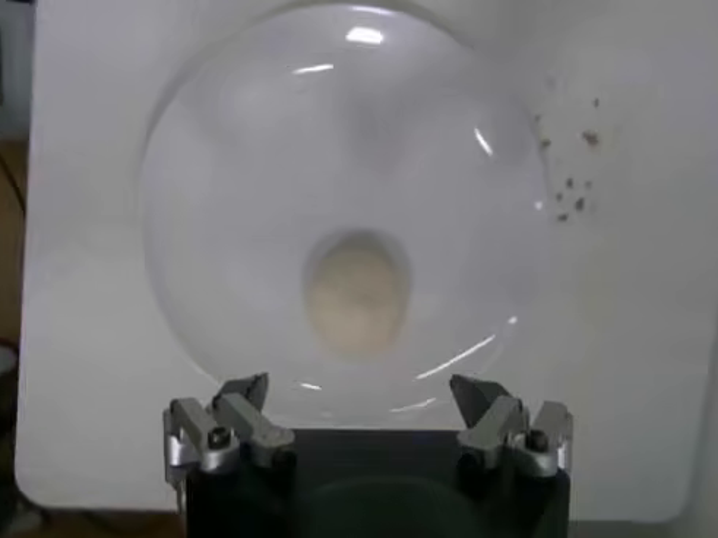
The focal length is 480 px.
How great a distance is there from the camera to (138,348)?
0.38 m

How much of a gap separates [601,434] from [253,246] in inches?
14.17

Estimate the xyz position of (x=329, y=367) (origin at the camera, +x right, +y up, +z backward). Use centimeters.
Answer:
(-2.5, -8.2, -39.7)

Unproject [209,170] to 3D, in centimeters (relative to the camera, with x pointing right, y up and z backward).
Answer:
(-11.6, 7.7, -36.7)

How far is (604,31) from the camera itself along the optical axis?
41.8 cm

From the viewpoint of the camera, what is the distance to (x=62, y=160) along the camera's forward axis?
1.175ft

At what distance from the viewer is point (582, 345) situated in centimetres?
44.4

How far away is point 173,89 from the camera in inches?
14.43

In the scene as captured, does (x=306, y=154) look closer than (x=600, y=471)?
Yes

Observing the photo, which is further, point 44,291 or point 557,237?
point 557,237

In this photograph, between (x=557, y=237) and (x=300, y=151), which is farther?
(x=557, y=237)

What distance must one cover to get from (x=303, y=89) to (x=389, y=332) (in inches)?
8.20

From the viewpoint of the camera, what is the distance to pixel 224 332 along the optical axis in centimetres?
38.4

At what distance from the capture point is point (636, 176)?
0.44m

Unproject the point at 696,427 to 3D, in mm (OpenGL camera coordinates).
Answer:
(317, -149, -459)

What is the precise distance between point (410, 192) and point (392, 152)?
36mm

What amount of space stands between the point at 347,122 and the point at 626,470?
1.328 ft

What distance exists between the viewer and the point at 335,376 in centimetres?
39.8

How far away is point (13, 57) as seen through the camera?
0.79 meters

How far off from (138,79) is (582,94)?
369mm

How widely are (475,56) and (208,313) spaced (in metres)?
0.31
